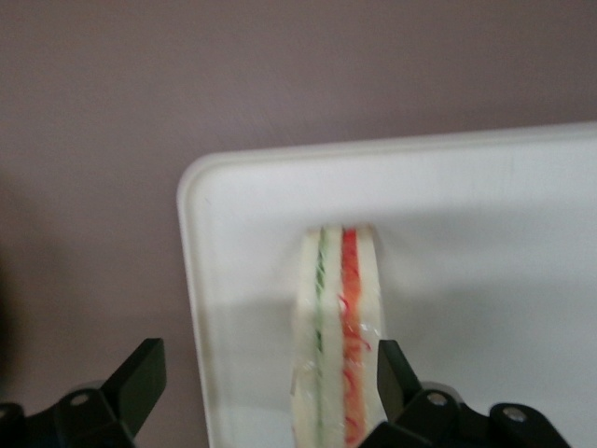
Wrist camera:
Quick one: depth of pixel (147, 281)?
a. 288 mm
b. 162 mm
c. 511 mm
d. 91 mm
Answer: a. 288 mm
how far is it pixel (280, 217) to pixel (443, 433)
a. 271 mm
b. 193 mm
Answer: b. 193 mm
Quick one: depth of pixel (138, 357)?
a. 81 mm
b. 51 mm
c. 129 mm
d. 207 mm
Answer: c. 129 mm
